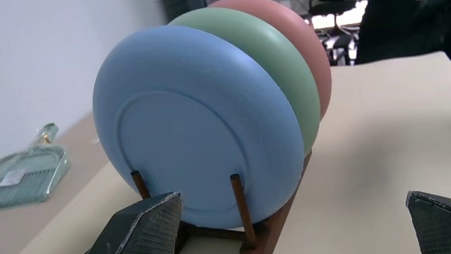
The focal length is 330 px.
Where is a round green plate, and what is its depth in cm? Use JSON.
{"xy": [285, 64], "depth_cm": 26.9}
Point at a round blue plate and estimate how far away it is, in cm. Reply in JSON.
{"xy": [199, 127], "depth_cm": 23.0}
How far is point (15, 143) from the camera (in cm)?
57.3
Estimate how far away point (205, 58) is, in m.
0.206
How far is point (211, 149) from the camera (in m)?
0.238
